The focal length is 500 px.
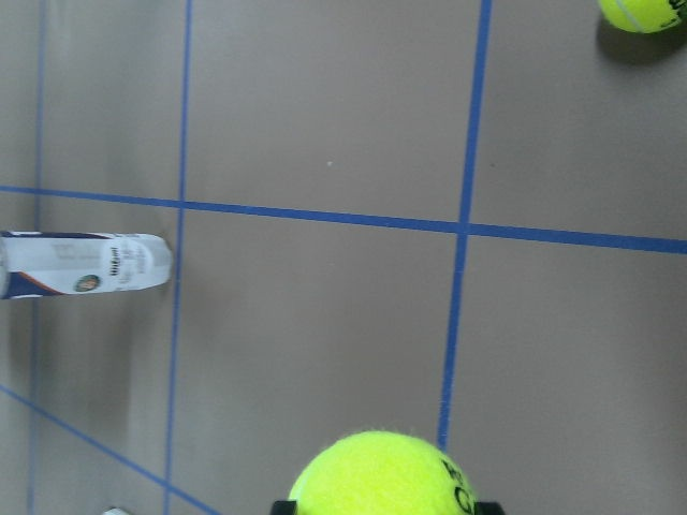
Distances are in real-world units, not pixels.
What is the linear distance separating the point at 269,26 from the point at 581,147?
1.221 feet

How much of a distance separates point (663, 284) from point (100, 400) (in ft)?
2.577

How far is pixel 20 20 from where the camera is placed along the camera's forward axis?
0.904m

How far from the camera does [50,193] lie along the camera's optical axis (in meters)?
0.861

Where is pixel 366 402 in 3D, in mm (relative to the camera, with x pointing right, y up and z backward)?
(23, -152, -510)

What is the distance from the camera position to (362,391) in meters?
0.512

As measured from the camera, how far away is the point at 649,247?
1.210 ft

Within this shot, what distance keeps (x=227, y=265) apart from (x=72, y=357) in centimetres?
41.1

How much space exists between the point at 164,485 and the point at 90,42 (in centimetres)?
68.4

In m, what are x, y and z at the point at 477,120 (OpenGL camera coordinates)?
(0.118, 0.120, -0.440)

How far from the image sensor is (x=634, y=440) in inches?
14.75

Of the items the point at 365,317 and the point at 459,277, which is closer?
the point at 459,277

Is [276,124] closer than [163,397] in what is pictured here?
Yes

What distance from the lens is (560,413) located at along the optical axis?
40.5 centimetres

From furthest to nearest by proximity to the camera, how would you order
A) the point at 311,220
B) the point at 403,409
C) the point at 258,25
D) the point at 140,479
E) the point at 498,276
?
the point at 140,479, the point at 258,25, the point at 311,220, the point at 403,409, the point at 498,276

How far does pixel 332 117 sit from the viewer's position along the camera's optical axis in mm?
526

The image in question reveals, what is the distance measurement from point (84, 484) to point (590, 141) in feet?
2.951

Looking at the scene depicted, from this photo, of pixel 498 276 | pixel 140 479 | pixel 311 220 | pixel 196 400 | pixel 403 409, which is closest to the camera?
pixel 498 276

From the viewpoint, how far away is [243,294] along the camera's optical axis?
60.5cm

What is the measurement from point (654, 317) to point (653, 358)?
1.23 inches

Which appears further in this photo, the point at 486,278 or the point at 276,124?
the point at 276,124

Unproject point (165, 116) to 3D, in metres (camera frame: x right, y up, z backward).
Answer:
(-0.244, 0.192, -0.680)

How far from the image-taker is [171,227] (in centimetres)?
68.0
